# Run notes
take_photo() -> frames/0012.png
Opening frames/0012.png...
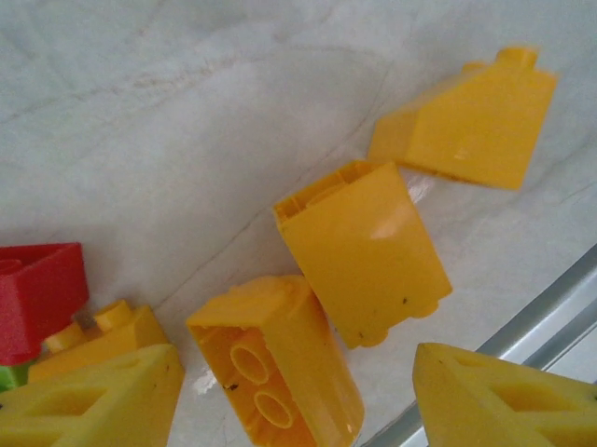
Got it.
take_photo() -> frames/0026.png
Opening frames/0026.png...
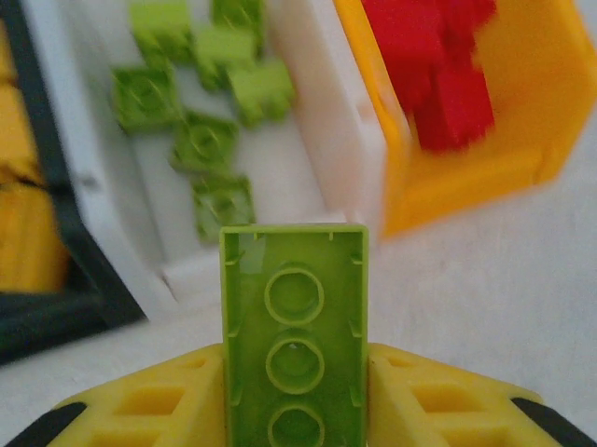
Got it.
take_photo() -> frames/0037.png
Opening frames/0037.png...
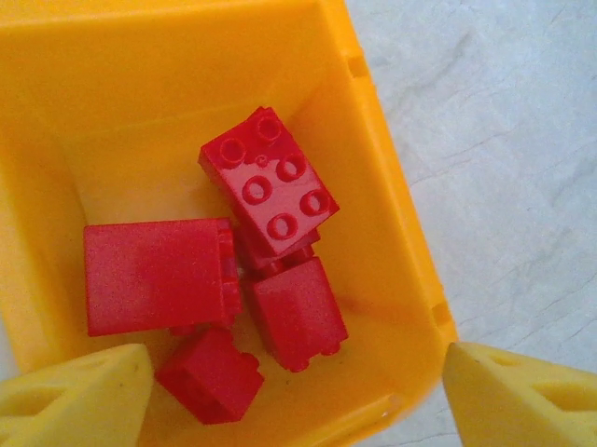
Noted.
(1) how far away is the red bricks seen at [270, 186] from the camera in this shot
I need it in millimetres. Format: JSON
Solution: {"value_mm": 131}
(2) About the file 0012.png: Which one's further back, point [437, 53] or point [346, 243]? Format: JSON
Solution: {"value": "point [437, 53]"}
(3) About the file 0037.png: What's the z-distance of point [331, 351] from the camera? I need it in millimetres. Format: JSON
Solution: {"value_mm": 156}
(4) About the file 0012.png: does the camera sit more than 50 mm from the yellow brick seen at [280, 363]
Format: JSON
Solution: {"value": true}
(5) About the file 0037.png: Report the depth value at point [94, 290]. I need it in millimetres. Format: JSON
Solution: {"value_mm": 101}
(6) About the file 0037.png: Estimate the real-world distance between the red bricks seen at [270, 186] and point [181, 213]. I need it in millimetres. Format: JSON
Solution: {"value_mm": 60}
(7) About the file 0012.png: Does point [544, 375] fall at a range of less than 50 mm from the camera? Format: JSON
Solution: {"value": false}
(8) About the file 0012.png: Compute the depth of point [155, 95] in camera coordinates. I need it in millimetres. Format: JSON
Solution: {"value_mm": 105}
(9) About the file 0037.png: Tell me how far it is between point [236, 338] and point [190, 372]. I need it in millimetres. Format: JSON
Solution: {"value_mm": 46}
